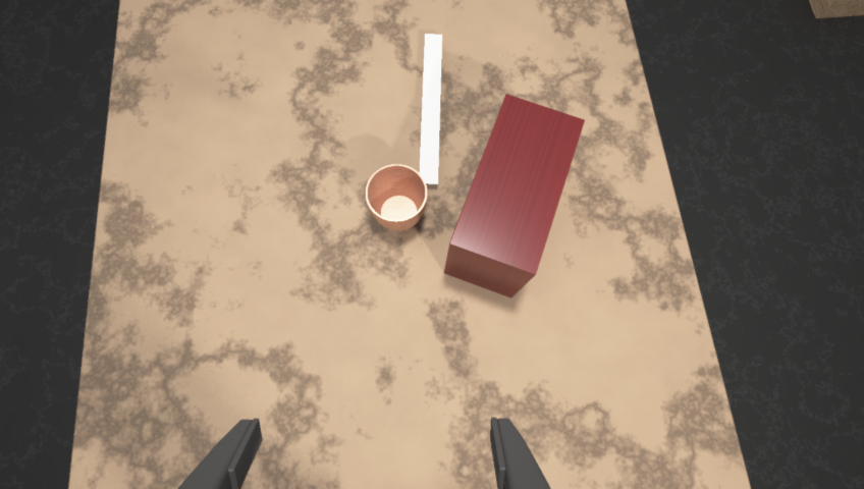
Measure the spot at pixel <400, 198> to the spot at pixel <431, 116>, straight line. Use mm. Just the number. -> 83
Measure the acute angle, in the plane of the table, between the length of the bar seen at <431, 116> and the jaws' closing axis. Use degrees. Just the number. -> 88
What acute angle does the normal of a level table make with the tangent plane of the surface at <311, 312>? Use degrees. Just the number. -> 90
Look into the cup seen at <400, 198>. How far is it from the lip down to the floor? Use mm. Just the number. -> 46
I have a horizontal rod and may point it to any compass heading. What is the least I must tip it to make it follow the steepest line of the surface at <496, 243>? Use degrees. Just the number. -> 0
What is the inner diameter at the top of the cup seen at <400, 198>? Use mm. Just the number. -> 46
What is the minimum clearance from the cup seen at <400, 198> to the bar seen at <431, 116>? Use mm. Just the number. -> 10
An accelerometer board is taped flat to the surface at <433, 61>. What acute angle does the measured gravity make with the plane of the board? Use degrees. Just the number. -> 90
